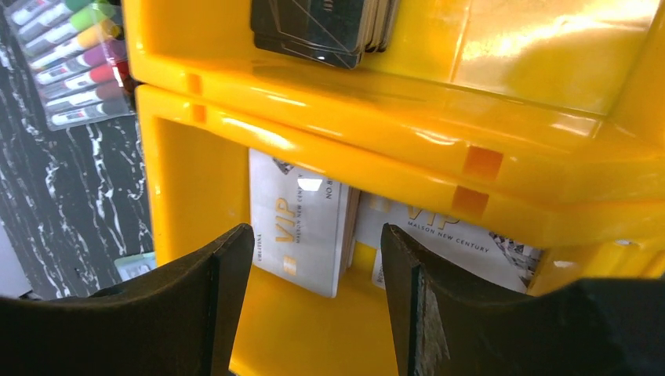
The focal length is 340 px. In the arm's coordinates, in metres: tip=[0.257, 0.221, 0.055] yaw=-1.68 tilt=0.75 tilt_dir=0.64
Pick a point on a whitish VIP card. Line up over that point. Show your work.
Whitish VIP card: at (299, 199)
Going straight down, the gripper lands at: (337, 216)
Offset right in the picture ≈ -0.021 m
Offset up in the picture ≈ 0.005 m
Picture right, in the arm's axes = (cos(yaw), sin(yaw)) = (cos(-1.68), sin(-1.68)) = (-0.109, -0.994)
Picture up, in the arm's axes = (-sin(yaw), cos(yaw)) = (0.994, -0.109)
Move = offset right × picture right + offset up × picture up = -0.021 × (-0.109, -0.994) + 0.005 × (0.994, -0.109) = (0.007, 0.020) m
Goal = tip + move = (0.257, 0.221) + (0.007, 0.020) = (0.264, 0.241) m
Length of the move = √(0.007² + 0.020²) = 0.021 m
Lined up before moving (within 0.02 m)? 0.021 ≥ 0.02, so no
